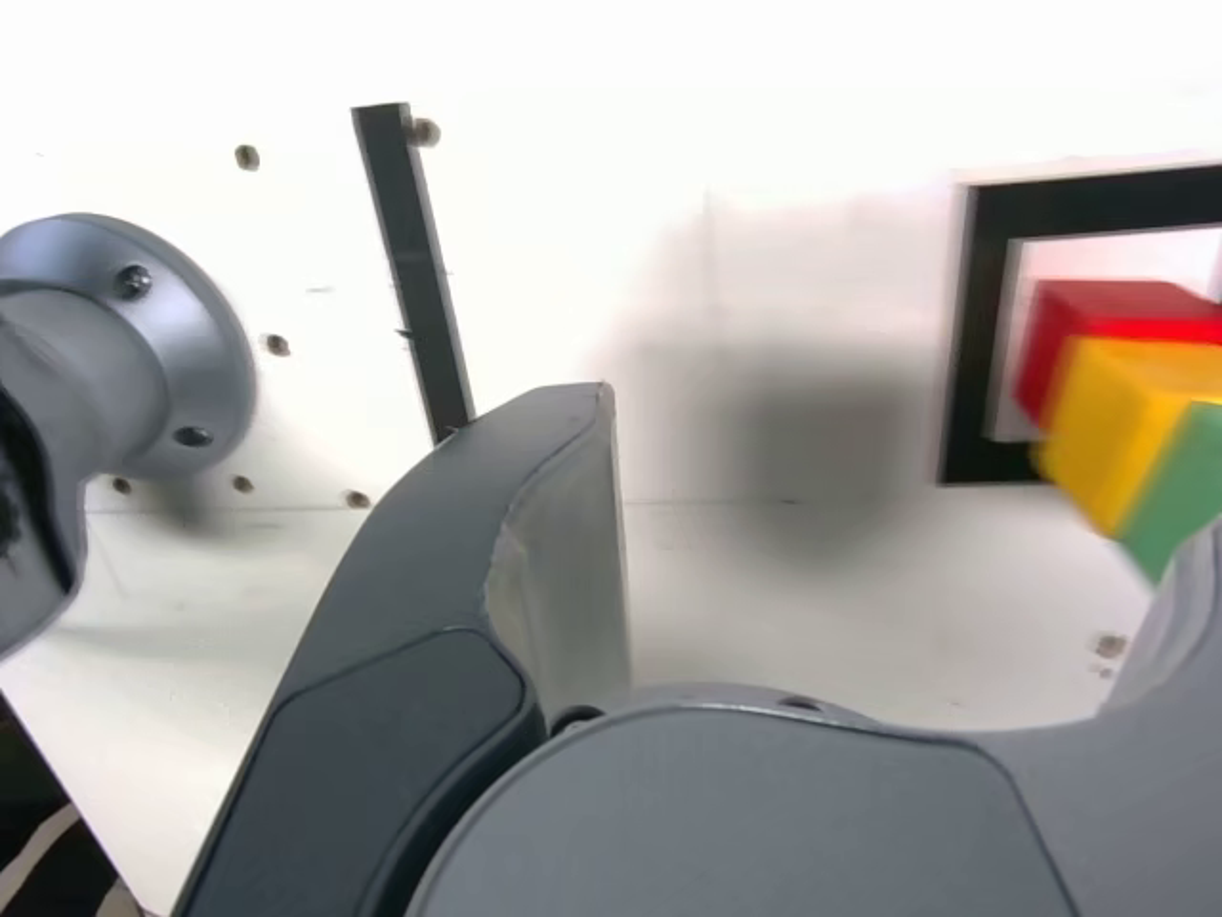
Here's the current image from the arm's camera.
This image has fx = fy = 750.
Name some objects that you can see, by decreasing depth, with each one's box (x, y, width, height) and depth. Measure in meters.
1. red block: [1016, 279, 206, 149]; 0.218 m
2. yellow block: [1037, 338, 185, 197]; 0.183 m
3. green block: [1119, 403, 103, 180]; 0.168 m

